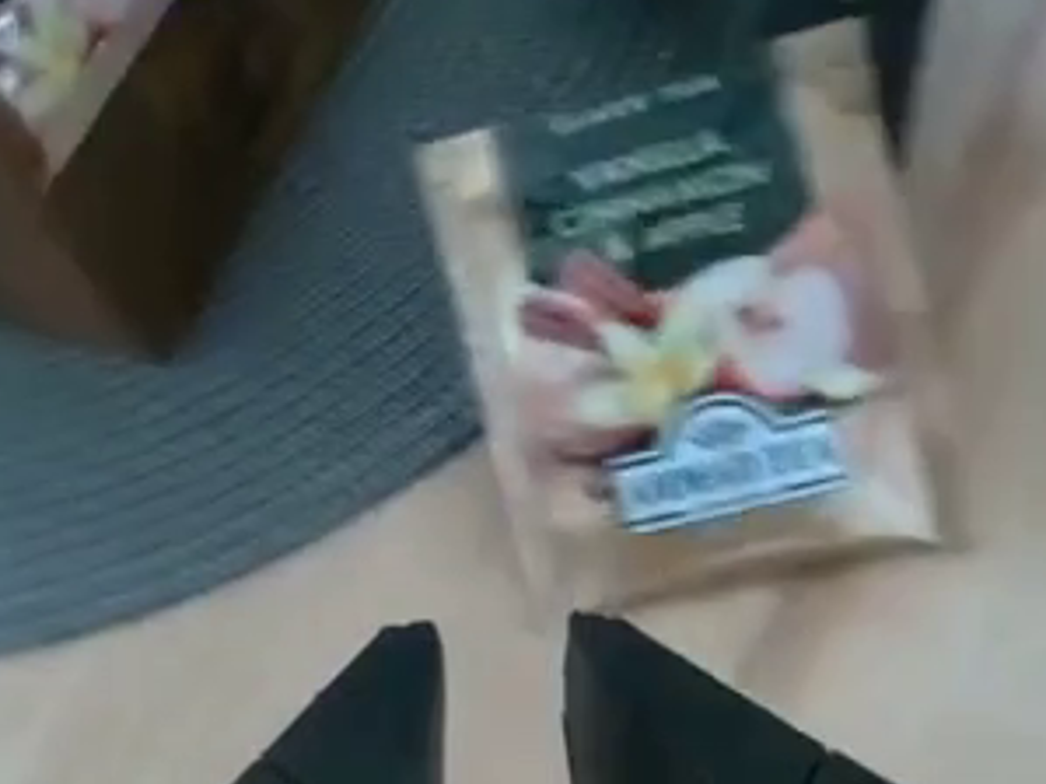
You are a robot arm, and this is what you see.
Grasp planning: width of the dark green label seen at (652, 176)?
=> Somewhere near 2.8cm.
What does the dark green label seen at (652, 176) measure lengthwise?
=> Looks like 4.0cm.
